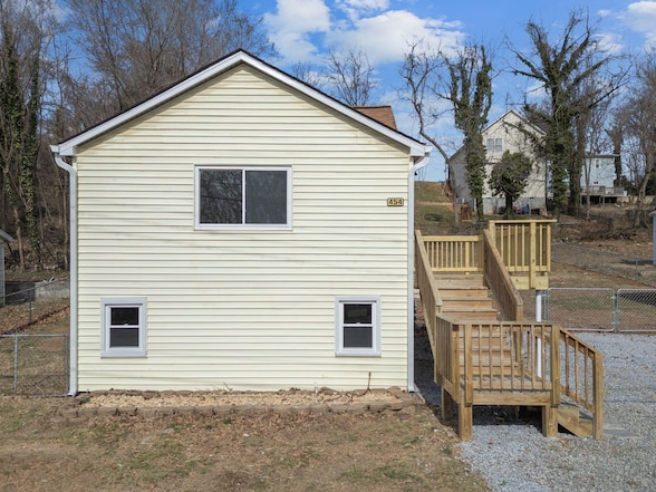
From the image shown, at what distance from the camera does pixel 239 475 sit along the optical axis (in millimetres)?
6092

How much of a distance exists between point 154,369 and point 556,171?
114ft

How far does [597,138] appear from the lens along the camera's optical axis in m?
40.3

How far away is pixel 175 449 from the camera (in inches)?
272

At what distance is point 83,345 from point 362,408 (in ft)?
15.7

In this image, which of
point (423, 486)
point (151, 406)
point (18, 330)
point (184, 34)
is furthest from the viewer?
point (184, 34)

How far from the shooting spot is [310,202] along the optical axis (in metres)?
9.31

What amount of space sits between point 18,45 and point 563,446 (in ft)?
102

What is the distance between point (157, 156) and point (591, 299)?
1739cm

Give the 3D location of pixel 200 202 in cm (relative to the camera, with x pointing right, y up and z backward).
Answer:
(-218, 74, -929)

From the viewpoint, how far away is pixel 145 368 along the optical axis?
913 centimetres

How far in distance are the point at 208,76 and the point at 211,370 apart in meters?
4.97

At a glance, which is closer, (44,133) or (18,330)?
(18,330)

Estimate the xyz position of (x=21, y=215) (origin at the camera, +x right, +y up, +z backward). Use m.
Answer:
(-17.86, 1.76, -31.54)

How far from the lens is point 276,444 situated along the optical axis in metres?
7.10

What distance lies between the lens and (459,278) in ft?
35.8

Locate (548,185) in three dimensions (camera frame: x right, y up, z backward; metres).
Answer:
(16.41, 4.48, -40.99)

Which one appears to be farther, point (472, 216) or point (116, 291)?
point (472, 216)

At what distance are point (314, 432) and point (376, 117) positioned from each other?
7232mm

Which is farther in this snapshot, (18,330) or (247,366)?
(18,330)

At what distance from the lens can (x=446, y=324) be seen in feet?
25.4

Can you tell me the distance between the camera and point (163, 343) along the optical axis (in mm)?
9164

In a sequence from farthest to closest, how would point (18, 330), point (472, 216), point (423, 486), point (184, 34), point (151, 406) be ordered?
point (472, 216)
point (184, 34)
point (18, 330)
point (151, 406)
point (423, 486)
